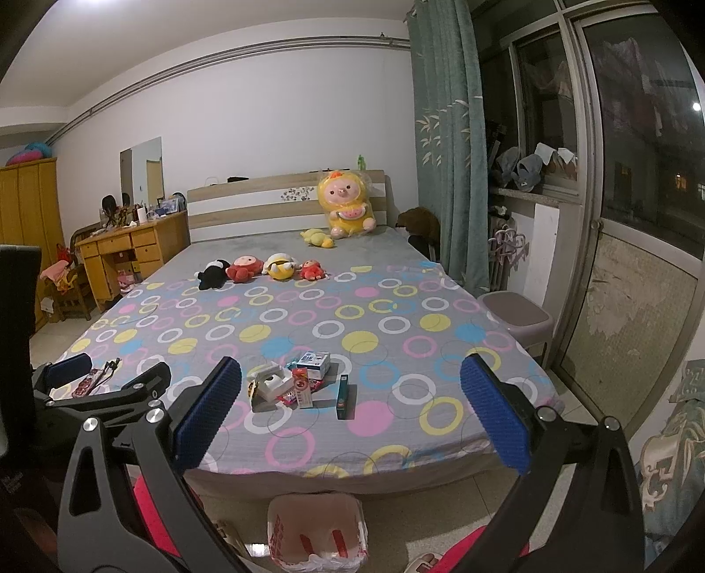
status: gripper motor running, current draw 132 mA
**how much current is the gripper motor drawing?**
the gripper motor is drawing 132 mA.

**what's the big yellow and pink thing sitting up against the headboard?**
a plush toy

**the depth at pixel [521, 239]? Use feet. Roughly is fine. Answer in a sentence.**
By my estimate, pixel [521, 239] is 4 ft from the camera.

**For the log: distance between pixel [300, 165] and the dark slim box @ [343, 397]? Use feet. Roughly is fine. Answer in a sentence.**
Measured in 3D, the distance from pixel [300, 165] to the dark slim box @ [343, 397] is 7 ft.

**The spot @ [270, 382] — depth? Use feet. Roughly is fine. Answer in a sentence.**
The range from the camera to the spot @ [270, 382] is 2 ft.

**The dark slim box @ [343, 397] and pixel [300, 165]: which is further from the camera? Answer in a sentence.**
Measured from the camera, the farther of the dark slim box @ [343, 397] and pixel [300, 165] is pixel [300, 165].

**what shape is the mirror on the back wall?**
a tall rectangle

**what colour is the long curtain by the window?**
the curtain is a greyish green.

